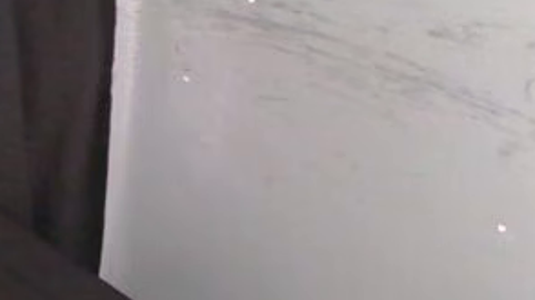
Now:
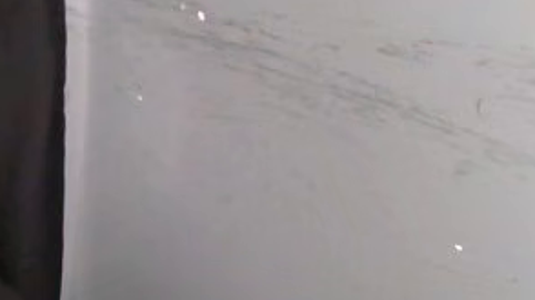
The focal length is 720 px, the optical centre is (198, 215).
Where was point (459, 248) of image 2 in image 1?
[502, 228]
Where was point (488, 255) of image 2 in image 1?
[531, 236]
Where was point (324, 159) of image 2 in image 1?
[369, 139]
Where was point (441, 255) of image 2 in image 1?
[483, 235]
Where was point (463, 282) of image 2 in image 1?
[504, 263]
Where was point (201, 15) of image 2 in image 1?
out of view
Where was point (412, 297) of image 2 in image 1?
[452, 277]
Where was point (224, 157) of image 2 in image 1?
[269, 137]
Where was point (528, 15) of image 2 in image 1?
out of view
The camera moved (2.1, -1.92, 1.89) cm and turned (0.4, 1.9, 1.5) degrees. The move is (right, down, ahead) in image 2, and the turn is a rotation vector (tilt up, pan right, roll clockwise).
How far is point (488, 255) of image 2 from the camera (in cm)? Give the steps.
Same point in image 1: (531, 236)
Lens distortion: small
Corrected for the turn = (531, 236) rotated by (-0.4, -1.9, -1.5) degrees = (503, 232)
Disparity in y = 232 - 255 = -23 px
Pixels from centre = 232 - 215 = 17 px
Depth = (focal length · move down - pixels from centre · move ahead) / disparity = (720 · (-1.92) - 17 · 1.89) / (-23) = (-1382.4 - 32.13) / (-23) = -1414.53 / (-23) = 61.5 cm
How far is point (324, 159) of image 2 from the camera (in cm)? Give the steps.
Same point in image 1: (369, 139)
Lens distortion: small
Corrected for the turn = (369, 139) rotated by (-0.4, -1.9, -1.5) degrees = (342, 141)
Disparity in x = 342 - 324 = 18 px
Pixels from centre = 342 - 198 = 144 px
Depth = (focal length · move right - pixels from centre · move ahead) / disparity = (720 · 2.1 - 144 · 1.89) / 18 = (1512 - 272.16) / 18 = 1239.84 / 18 = 68.9 cm
